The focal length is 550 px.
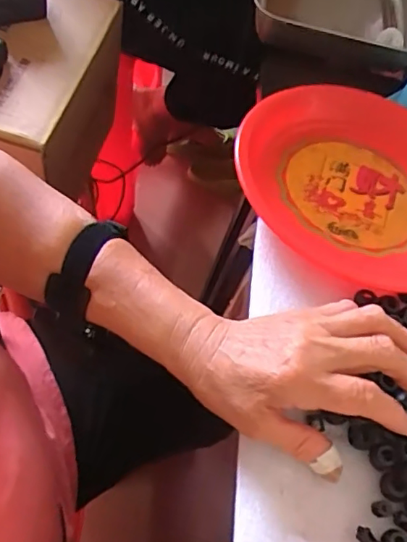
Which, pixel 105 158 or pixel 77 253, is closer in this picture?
pixel 77 253

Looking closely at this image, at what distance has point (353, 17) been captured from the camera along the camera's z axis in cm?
79.7

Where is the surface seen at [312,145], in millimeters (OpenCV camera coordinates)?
(103, -119, 514)

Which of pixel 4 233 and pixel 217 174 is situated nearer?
pixel 4 233

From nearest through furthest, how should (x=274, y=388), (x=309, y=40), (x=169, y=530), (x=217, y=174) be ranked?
1. (x=274, y=388)
2. (x=309, y=40)
3. (x=169, y=530)
4. (x=217, y=174)

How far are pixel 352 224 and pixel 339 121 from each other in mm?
121

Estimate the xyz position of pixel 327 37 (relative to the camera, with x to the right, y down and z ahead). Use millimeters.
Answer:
(127, -239, 554)

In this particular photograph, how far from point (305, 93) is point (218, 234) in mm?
912

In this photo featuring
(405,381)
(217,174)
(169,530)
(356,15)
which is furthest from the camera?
(217,174)

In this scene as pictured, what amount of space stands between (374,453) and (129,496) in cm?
75.4

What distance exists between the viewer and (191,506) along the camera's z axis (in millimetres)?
1049

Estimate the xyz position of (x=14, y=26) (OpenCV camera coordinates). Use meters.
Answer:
(-0.218, -0.283, 0.616)

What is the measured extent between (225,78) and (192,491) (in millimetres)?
764

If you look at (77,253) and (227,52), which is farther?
(227,52)

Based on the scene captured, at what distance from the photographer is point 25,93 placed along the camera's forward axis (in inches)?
23.11

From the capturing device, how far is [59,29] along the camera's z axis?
63.4 cm

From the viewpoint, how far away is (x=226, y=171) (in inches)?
54.41

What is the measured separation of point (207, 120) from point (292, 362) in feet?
2.477

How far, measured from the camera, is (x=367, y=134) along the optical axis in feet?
1.741

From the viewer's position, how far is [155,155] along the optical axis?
1193mm

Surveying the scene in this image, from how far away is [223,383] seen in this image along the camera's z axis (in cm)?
35.1

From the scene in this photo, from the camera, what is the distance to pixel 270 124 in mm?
498

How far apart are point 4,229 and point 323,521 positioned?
0.956 feet
